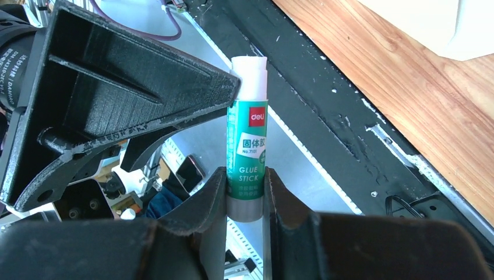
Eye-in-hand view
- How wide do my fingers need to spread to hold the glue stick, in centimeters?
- 1.8 centimetres
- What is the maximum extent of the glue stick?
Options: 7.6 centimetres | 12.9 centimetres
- 7.6 centimetres
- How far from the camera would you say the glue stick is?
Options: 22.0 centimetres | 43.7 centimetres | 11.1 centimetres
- 11.1 centimetres
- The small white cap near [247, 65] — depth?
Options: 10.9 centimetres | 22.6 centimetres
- 10.9 centimetres
